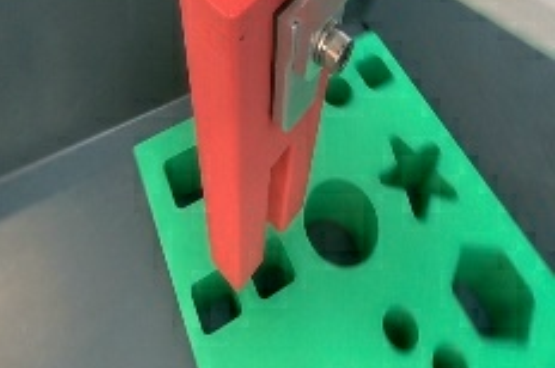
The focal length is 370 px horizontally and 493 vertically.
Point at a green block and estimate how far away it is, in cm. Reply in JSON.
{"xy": [405, 299], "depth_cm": 24.3}
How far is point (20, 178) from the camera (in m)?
0.336
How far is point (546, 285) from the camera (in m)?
0.248
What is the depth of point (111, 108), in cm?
35.0
